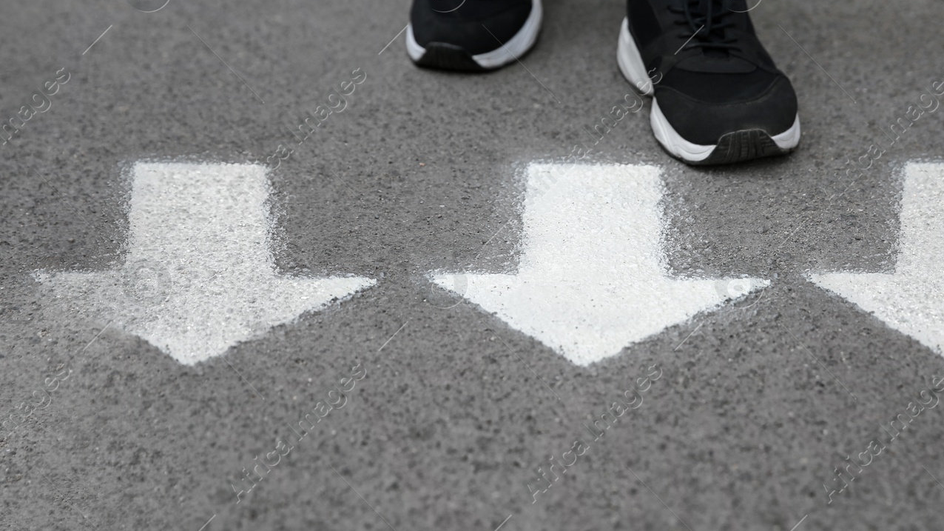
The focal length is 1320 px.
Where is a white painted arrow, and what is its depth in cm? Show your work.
Position in the image: (199, 264)
Endpoints: (35, 275), (372, 280)
Size in the image = sqrt((372 - 35)^2 + (280 - 275)^2) = 337 px
Real size: about 23.1 cm
Distance from the camera = focal length * real size / size in the image = 1320 * 23.1 / 337 = 90.5 cm
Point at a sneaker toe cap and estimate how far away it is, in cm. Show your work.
Position in the image: (729, 113)
Endpoints: (663, 114), (797, 108)
Size in the image = sqrt((797 - 663)^2 + (114 - 108)^2) = 134 px
Real size: about 10.0 cm
Distance from the camera = focal length * real size / size in the image = 1320 * 10.0 / 134 = 98.5 cm
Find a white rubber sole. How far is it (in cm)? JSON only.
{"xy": [535, 15], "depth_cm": 111.6}
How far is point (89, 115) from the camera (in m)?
1.040
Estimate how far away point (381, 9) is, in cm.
116.5
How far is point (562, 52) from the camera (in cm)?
111.9
